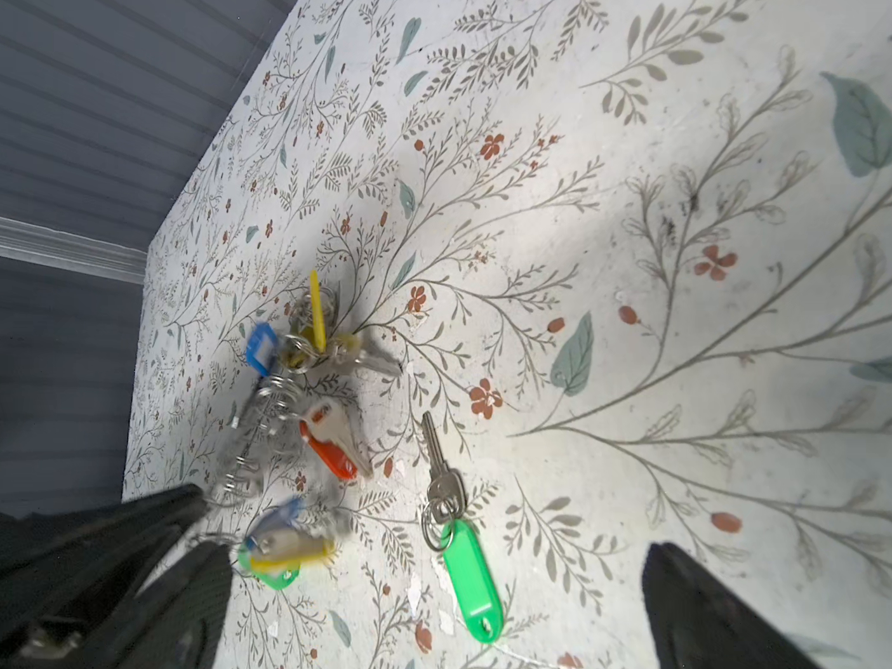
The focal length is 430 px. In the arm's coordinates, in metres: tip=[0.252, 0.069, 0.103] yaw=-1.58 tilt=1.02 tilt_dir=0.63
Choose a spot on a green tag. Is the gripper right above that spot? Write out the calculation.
Green tag: pixel (479, 599)
Spot straight below the gripper: (610, 518)
Gap right in the image: about -0.063 m
Gap up in the image: about -0.036 m
Image right, in the arm's axes = (cos(yaw), sin(yaw)) = (cos(-1.58), sin(-1.58)) = (-0.009, -1.000)
Image up, in the arm's axes = (-sin(yaw), cos(yaw)) = (1.000, -0.009)
Move = gap right * image right + gap up * image up = -0.063 * (-0.009, -1.000) + (-0.036) * (1.000, -0.009) = (-0.035, 0.063) m
Target = tip + move = (0.252, 0.069) + (-0.035, 0.063) = (0.217, 0.132) m
Distance to move = sqrt((-0.035)^2 + 0.063^2) = 0.072 m
Lined up (within 0.02 m)? 0.072 >= 0.02, so no
